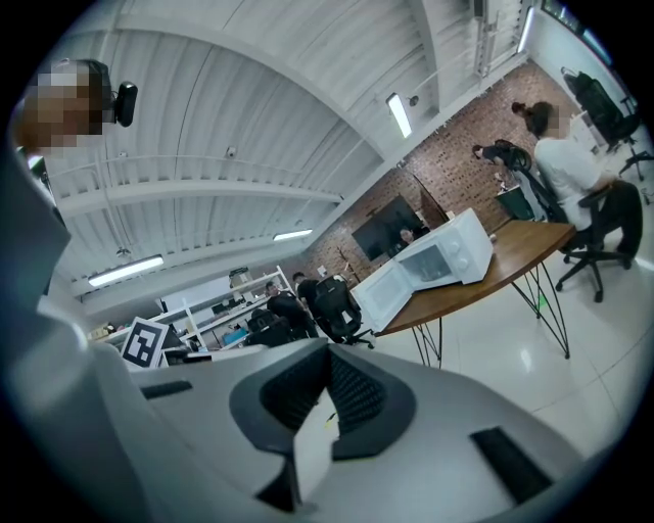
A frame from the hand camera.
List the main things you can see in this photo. Microwave, wooden table, office chairs, people, shelves, brick wall, wall screen, ceiling lights, black-and-white marker, gripper
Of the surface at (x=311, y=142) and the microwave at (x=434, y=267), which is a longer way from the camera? The surface at (x=311, y=142).
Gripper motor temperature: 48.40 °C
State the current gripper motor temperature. 48.40 °C
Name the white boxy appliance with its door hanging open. A microwave
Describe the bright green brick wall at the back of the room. The brick wall isn't bright green; it is reddish-brown.
